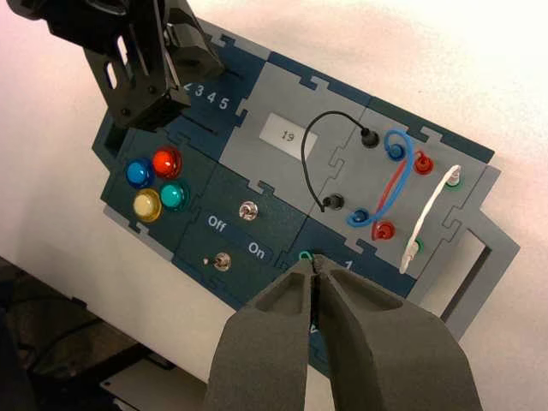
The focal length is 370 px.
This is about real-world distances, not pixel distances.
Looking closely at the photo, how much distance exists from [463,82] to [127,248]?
1.452 feet

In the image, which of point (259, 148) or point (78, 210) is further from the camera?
point (78, 210)

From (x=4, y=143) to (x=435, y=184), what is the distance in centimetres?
63.4

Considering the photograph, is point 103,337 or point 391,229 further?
point 103,337

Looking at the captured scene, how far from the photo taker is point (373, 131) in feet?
0.911

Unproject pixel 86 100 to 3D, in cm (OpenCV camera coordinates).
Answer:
(-26.0, -14.7, 51.8)

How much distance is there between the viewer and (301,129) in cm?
30.7

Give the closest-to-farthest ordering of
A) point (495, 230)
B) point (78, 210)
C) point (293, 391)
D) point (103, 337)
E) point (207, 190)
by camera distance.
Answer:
1. point (293, 391)
2. point (495, 230)
3. point (207, 190)
4. point (78, 210)
5. point (103, 337)

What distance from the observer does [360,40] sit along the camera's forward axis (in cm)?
37.1

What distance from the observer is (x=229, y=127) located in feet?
1.093

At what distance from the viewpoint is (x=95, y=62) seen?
0.246 meters

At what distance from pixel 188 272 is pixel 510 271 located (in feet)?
0.982

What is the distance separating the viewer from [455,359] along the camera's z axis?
7.0 cm

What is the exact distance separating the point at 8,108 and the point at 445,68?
2.055 feet

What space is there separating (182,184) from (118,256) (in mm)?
210

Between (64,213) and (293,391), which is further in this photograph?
(64,213)

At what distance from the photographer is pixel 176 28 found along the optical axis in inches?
10.13

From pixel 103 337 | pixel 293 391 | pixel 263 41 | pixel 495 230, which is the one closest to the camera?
pixel 293 391

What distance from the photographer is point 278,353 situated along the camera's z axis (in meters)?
0.072

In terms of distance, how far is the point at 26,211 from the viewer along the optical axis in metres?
0.569

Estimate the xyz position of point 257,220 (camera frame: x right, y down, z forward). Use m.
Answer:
(-0.014, 0.013, 0.323)

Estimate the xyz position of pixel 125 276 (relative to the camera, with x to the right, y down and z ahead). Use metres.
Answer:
(-0.197, 0.095, 0.495)

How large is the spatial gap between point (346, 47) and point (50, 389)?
596 millimetres
